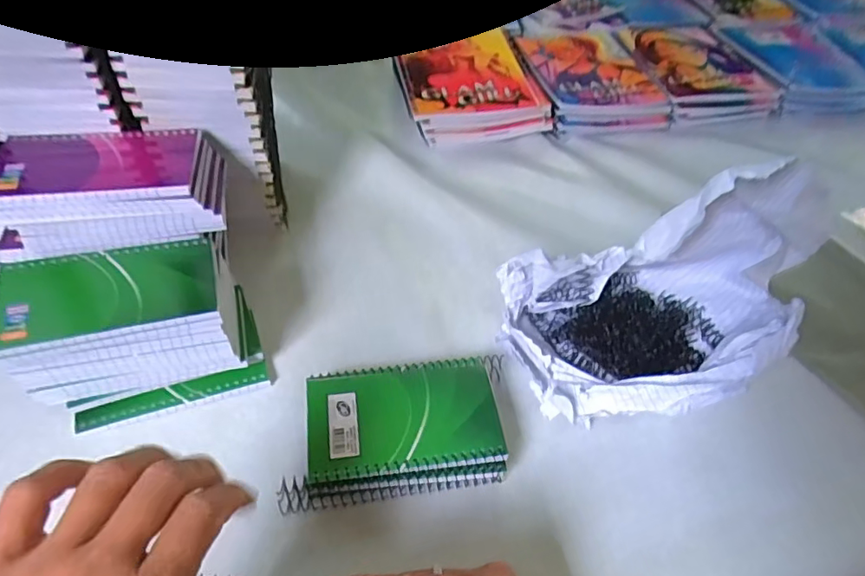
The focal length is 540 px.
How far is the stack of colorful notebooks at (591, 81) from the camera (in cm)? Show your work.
Edges: (512, 38), (669, 123)
Real size ≈ 24.1 cm
Apparent size = √((669 − 512)² + (123 − 38)²) = 179 px
Depth = focal length × real size / apparent size = 540 × 24.1 / 179 = 72.7 cm
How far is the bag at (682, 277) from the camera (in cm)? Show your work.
Edges: (500, 338), (828, 203)
Real size ≈ 27.6 cm
Apparent size = √((828 − 500)² + (338 − 203)²) = 355 px
Depth = focal length × real size / apparent size = 540 × 27.6 / 355 = 42.0 cm
